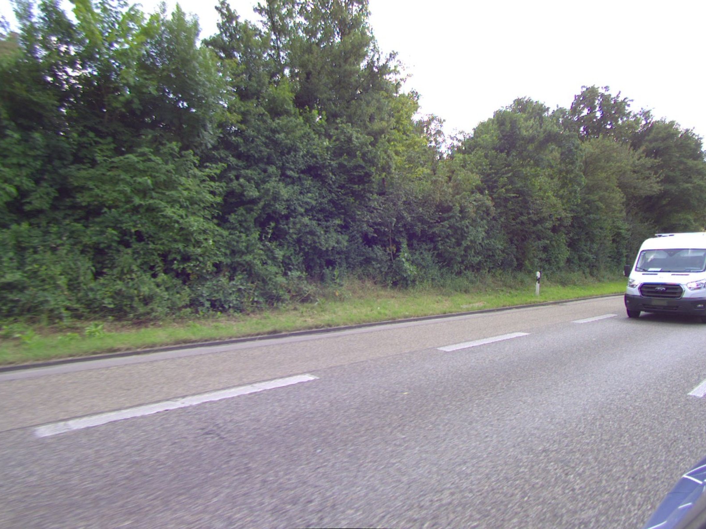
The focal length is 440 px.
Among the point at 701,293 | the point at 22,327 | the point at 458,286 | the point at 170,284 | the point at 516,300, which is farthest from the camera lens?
the point at 458,286

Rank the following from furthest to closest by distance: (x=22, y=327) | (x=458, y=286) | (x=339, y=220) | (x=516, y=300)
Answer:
(x=458, y=286) → (x=516, y=300) → (x=339, y=220) → (x=22, y=327)

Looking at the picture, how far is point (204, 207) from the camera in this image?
13.0m

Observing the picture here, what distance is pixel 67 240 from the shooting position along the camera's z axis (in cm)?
939

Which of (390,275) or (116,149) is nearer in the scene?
(116,149)

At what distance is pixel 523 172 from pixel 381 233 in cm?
1002

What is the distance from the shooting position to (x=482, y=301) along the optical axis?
1580cm

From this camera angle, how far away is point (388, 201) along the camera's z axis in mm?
20216

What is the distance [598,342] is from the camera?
8489 mm

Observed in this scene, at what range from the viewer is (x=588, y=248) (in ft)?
95.5

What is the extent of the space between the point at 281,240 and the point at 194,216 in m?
3.05

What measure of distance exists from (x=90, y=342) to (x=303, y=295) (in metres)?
6.30

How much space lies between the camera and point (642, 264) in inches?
523

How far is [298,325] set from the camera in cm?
951

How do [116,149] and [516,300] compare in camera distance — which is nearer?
[116,149]

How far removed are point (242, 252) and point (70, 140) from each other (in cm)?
462

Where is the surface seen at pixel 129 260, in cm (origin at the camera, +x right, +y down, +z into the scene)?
(-498, -9, 964)

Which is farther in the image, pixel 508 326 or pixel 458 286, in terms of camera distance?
pixel 458 286

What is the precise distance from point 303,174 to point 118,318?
715cm

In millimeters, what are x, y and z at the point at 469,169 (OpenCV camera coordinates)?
(5956, -4711, 22538)

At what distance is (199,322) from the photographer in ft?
31.4

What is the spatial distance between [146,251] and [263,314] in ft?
10.0

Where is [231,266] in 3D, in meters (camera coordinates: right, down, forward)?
(-3.24, 0.05, 11.66)
